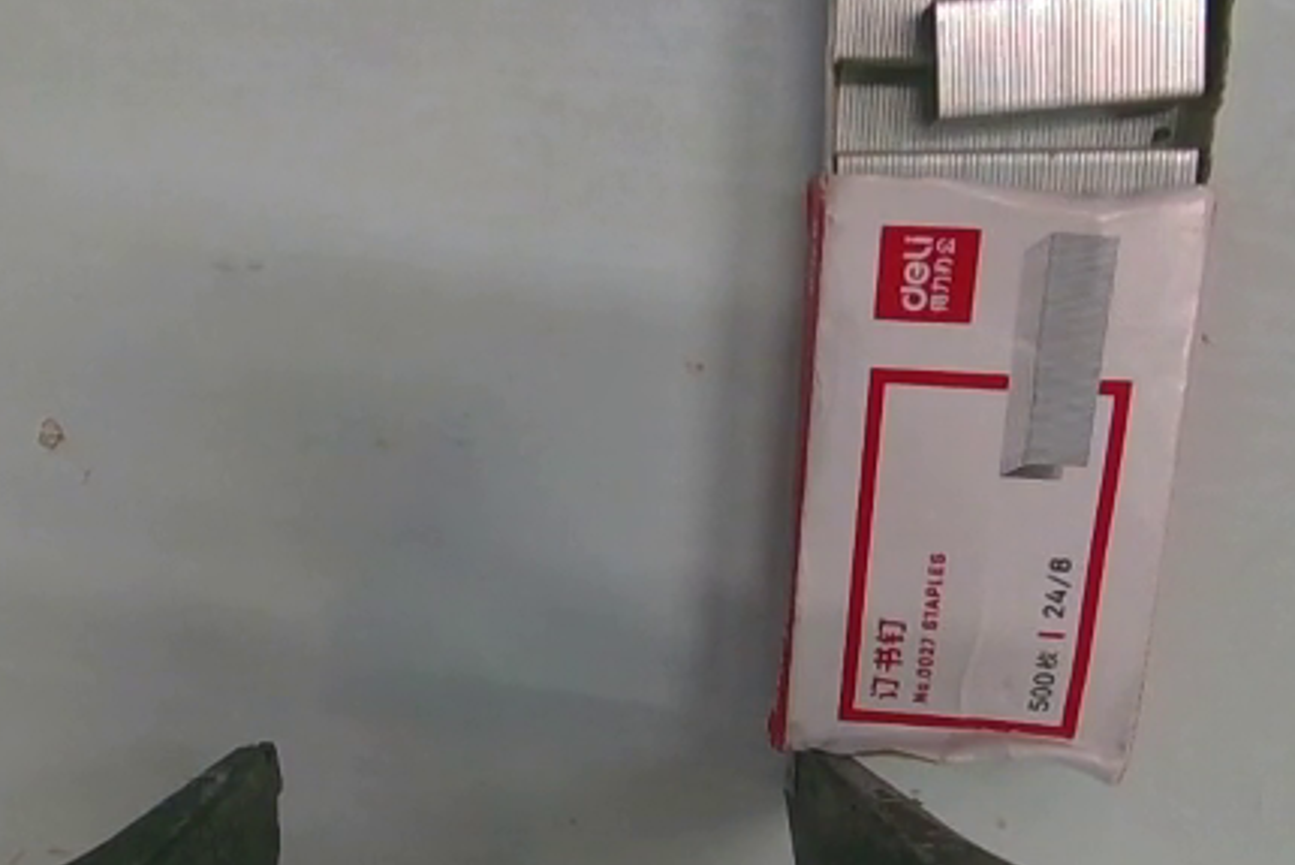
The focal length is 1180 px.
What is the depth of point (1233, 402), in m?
0.131
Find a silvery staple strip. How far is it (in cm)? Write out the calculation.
Pixel: (1067, 266)
Edge pixels: (1046, 478), (1073, 236)
Size in pixels = sqrt((1073 - 1046)**2 + (478 - 236)**2) = 244 px
True size ~ 2.6 cm
Distance = focal length * true size / size in pixels = 1180 * 2.6 / 244 = 12.6 cm
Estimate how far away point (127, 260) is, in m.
0.152
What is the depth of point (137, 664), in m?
0.172
